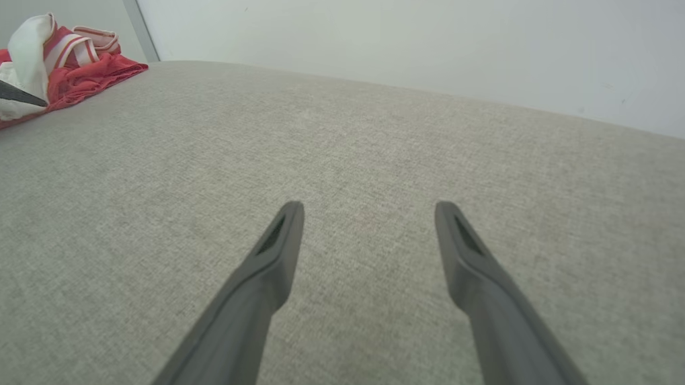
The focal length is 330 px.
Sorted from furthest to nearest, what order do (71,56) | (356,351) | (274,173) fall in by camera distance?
(71,56) → (274,173) → (356,351)

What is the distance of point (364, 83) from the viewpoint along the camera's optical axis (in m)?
0.346

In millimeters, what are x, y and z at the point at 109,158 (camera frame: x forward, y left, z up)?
(233, 159, 24)

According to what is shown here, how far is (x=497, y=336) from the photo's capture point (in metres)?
0.064

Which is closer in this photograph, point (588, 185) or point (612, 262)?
point (612, 262)

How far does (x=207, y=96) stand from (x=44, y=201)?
167 mm

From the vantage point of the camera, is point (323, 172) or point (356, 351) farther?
point (323, 172)

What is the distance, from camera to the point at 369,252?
139 millimetres

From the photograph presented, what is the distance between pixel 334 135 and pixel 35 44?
340 millimetres

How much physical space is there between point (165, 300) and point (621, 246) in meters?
0.187

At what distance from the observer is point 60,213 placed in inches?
7.44

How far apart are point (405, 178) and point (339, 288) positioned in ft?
0.256

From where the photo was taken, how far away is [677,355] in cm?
9.0

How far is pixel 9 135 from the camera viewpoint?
0.981 ft

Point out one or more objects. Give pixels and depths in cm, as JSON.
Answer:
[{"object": "garment", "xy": [82, 70], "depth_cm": 37.2}, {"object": "pale wall", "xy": [442, 35], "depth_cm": 43.4}, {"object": "grey metal post", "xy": [133, 11], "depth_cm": 82.1}]

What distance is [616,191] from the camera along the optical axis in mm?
154

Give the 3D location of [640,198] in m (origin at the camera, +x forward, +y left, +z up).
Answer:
(0.148, -0.147, -0.003)

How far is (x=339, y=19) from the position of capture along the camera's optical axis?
20.33 inches
